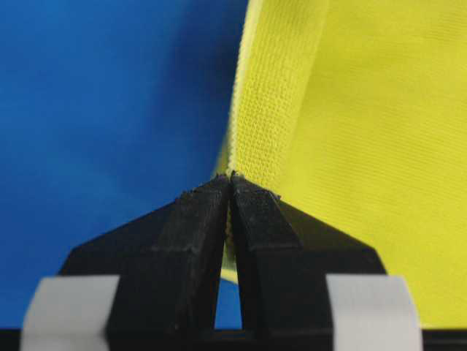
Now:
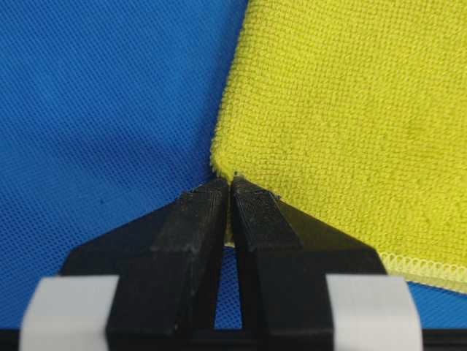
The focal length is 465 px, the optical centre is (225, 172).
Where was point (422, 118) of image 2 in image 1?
out of view
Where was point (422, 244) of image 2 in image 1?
out of view
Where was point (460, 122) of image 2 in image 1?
out of view
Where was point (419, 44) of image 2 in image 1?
out of view
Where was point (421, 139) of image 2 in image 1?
out of view
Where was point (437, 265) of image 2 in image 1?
out of view
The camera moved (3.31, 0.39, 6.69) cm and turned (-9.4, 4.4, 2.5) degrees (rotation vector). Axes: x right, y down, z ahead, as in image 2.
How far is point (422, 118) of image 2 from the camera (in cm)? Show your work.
Same point in image 1: out of view, so can't triangulate
Depth ≈ 17.2 cm
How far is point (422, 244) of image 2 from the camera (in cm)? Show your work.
Same point in image 1: out of view, so can't triangulate
Depth ≈ 16.9 cm
